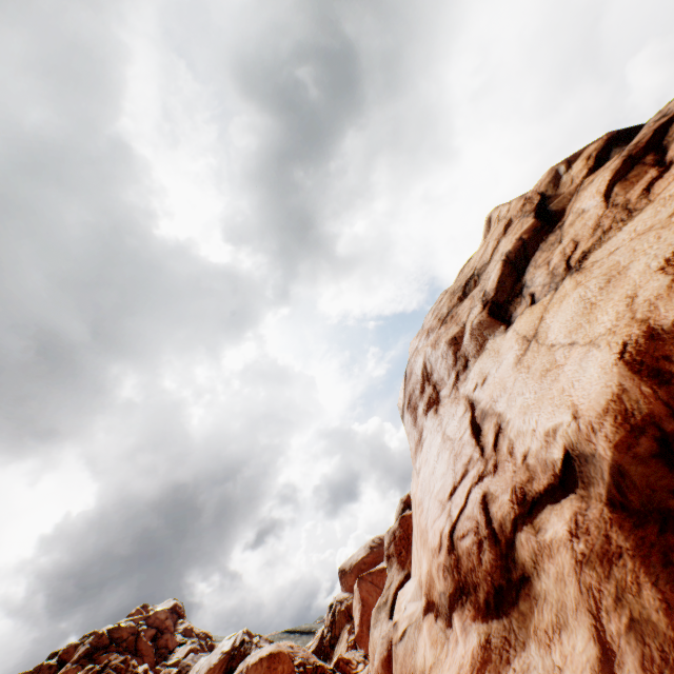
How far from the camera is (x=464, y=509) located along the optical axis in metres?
6.65

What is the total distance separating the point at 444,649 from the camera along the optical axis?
249 inches

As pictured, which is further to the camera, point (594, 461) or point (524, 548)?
point (524, 548)

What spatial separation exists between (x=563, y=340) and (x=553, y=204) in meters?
5.54

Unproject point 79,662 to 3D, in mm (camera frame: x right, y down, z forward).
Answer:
(-47778, 60479, 62531)

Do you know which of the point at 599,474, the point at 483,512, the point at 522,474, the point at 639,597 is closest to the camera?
the point at 639,597

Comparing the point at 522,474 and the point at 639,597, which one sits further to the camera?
the point at 522,474

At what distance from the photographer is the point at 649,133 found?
677 cm

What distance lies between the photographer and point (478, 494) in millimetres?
6500

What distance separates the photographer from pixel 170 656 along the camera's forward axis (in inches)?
2906

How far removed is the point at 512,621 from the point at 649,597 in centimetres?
243

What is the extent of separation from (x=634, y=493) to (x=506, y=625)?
119 inches

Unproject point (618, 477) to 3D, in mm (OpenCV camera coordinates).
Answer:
(3432, 1713, 4105)

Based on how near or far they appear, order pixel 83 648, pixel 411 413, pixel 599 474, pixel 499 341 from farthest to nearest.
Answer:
pixel 83 648 > pixel 411 413 > pixel 499 341 > pixel 599 474

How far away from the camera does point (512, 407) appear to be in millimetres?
6688

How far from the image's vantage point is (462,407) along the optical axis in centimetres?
916

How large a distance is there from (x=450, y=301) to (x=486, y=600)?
10593 mm

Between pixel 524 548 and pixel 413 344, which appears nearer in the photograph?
pixel 524 548

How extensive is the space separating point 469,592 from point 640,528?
11.0 ft

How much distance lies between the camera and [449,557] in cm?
659

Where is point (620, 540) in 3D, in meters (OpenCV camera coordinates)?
(3.29, 2.36, 3.90)

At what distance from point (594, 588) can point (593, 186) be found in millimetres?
7742

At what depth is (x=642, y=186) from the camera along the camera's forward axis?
240 inches
